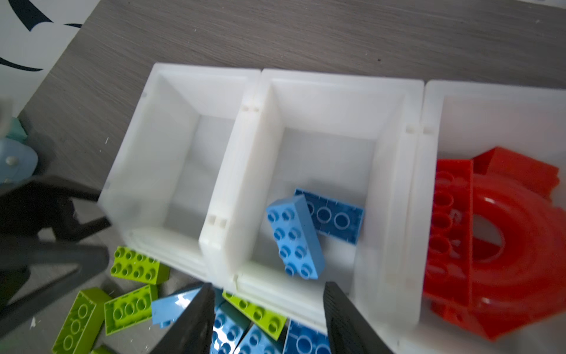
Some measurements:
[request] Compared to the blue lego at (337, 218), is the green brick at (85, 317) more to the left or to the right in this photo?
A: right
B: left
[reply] B: left
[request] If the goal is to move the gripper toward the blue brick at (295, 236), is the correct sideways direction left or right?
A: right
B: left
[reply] A: right
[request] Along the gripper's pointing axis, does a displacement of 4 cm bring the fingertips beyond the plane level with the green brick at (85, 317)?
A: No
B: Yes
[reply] A: No
